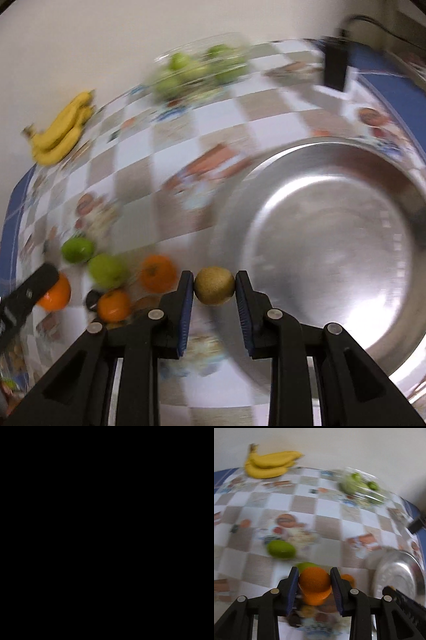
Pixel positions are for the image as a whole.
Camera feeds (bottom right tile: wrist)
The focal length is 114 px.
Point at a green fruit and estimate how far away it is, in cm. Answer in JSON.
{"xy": [281, 548], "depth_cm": 19.8}
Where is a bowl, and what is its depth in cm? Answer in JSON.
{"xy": [398, 572], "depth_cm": 23.7}
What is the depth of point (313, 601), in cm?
16.1
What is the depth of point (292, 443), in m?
0.310
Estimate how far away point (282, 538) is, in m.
0.241
